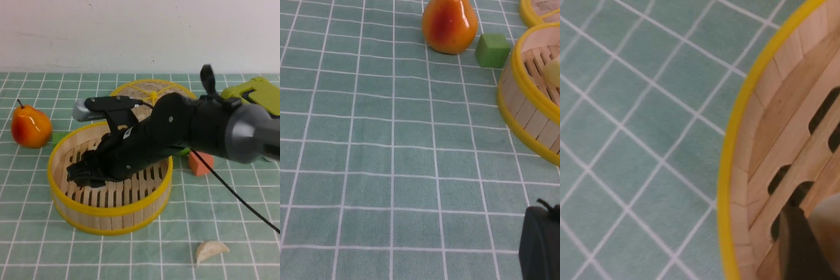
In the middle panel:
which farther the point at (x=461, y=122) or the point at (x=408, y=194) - the point at (x=461, y=122)
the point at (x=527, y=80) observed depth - 0.402 metres
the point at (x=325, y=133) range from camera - 0.392 metres
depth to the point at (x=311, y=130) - 0.392 metres
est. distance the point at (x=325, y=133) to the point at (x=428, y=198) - 0.137 metres
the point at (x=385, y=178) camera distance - 0.365 metres
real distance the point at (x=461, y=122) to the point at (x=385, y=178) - 0.128 metres
